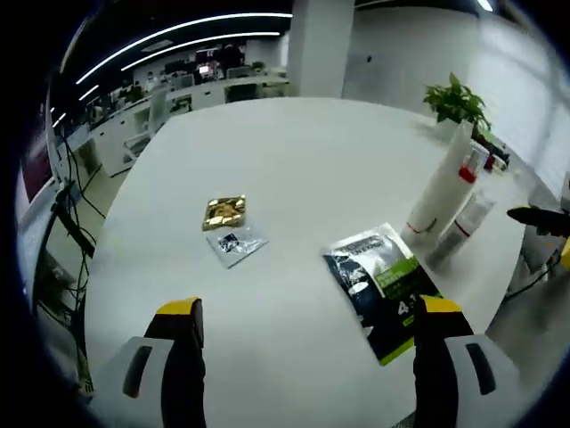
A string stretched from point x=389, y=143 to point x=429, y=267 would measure 43.3 centimetres.
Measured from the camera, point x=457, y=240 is 16.7 centimetres away.
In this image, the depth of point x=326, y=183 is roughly 32.6 centimetres.
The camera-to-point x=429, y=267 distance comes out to 21.6 centimetres.
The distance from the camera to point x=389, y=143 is 51.1 centimetres.
